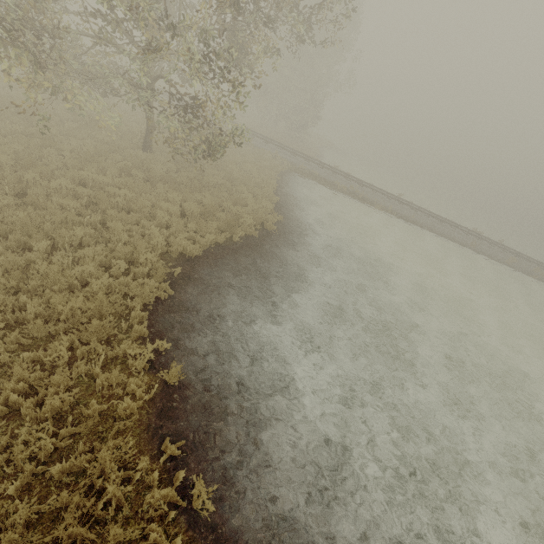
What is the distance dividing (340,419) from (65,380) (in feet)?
19.6

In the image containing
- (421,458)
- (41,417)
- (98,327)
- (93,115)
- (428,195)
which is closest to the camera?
(41,417)

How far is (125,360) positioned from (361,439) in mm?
5730

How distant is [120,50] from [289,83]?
23420 millimetres

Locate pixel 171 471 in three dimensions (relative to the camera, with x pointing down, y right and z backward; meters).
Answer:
(3.37, -1.68, -4.69)

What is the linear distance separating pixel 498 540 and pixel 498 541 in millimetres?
20

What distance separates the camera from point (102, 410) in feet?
16.4

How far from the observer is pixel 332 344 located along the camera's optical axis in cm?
885

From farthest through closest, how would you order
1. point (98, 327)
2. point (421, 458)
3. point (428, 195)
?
point (428, 195), point (421, 458), point (98, 327)

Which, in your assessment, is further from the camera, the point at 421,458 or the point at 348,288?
the point at 348,288

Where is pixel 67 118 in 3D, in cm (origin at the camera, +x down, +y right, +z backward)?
(-783, -1042, -1415)

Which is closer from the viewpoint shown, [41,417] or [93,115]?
[41,417]

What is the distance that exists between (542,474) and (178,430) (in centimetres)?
1049

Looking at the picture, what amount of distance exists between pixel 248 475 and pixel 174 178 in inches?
452

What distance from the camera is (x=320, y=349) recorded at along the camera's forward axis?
847 cm

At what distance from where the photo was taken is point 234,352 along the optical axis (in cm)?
715

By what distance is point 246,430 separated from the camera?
5.73 m

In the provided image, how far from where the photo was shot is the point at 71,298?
610 centimetres

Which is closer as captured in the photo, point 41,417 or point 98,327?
point 41,417

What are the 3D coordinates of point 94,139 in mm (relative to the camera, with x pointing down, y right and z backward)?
(-6262, -8381, -13165)

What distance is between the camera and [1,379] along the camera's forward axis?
4542 millimetres

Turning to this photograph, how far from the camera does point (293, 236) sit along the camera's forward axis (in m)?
13.8
